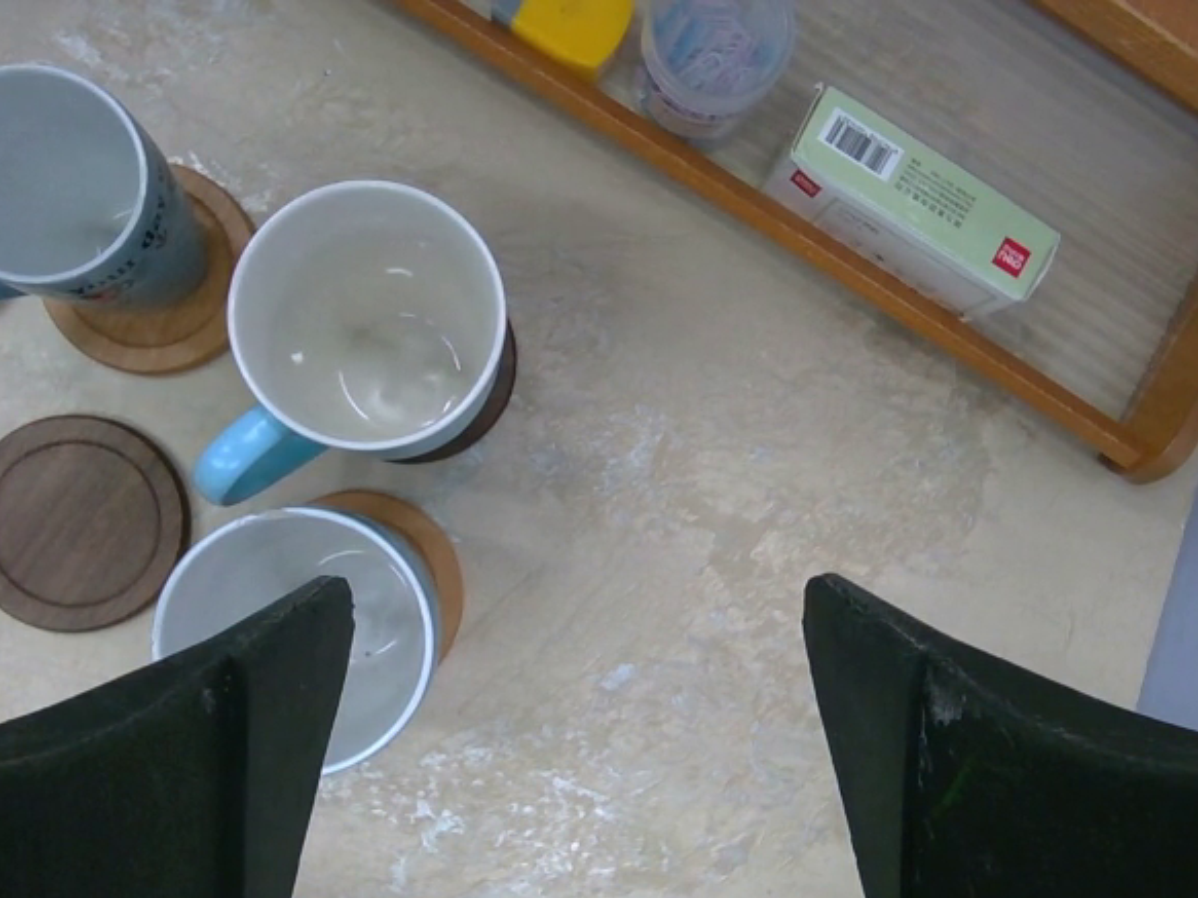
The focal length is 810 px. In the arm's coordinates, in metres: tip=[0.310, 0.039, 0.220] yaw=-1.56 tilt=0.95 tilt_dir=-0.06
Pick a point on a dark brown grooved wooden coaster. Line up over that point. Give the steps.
Dark brown grooved wooden coaster: at (72, 522)
Spot straight below the gripper: (534, 565)
Error right in the image: about -0.191 m
Error up in the image: about 0.019 m
Image right, in the arm's axes = (cos(yaw), sin(yaw)) = (cos(-1.56), sin(-1.56)) = (0.011, -1.000)
Image up, in the arm's axes = (-sin(yaw), cos(yaw)) = (1.000, 0.011)
Move = error right * image right + error up * image up = -0.191 * (0.011, -1.000) + 0.019 * (1.000, 0.011) = (0.017, 0.191) m
Target = tip + move = (0.310, 0.039) + (0.017, 0.191) = (0.327, 0.230) m
Length of the move = sqrt(0.017^2 + 0.191^2) = 0.192 m
Lined up already (within 0.02 m)? 0.192 >= 0.02, so no
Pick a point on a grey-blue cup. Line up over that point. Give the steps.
Grey-blue cup: at (46, 194)
Spot straight below the gripper: (534, 565)
Error right in the image: about -0.181 m
Error up in the image: about 0.138 m
Image right, in the arm's axes = (cos(yaw), sin(yaw)) = (cos(-1.56), sin(-1.56)) = (0.011, -1.000)
Image up, in the arm's axes = (-sin(yaw), cos(yaw)) = (1.000, 0.011)
Move = error right * image right + error up * image up = -0.181 * (0.011, -1.000) + 0.138 * (1.000, 0.011) = (0.136, 0.183) m
Target = tip + move = (0.310, 0.039) + (0.136, 0.183) = (0.446, 0.222) m
Length of the move = sqrt(0.136^2 + 0.183^2) = 0.228 m
Lined up already (within 0.02 m)? 0.228 >= 0.02, so no
